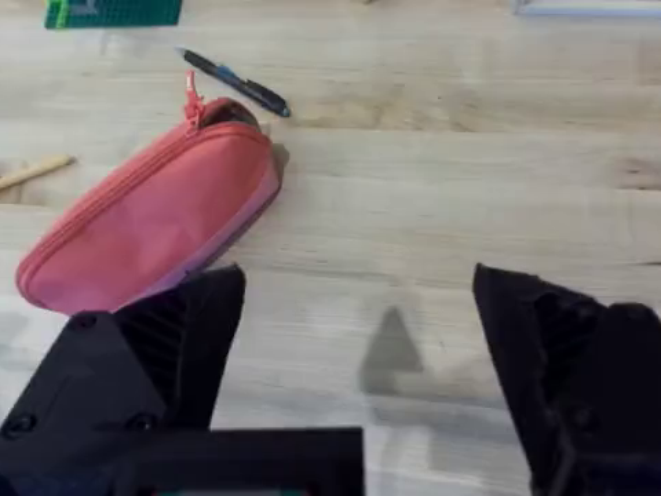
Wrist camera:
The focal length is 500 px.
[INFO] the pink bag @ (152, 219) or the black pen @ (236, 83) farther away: black pen
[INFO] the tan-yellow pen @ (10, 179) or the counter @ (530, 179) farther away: tan-yellow pen
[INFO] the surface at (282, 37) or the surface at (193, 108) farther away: surface at (282, 37)
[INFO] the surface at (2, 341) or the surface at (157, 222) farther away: surface at (2, 341)
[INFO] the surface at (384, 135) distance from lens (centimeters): 44.5
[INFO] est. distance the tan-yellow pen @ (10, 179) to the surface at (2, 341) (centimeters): 16.1
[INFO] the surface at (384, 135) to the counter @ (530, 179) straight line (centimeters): 13.0
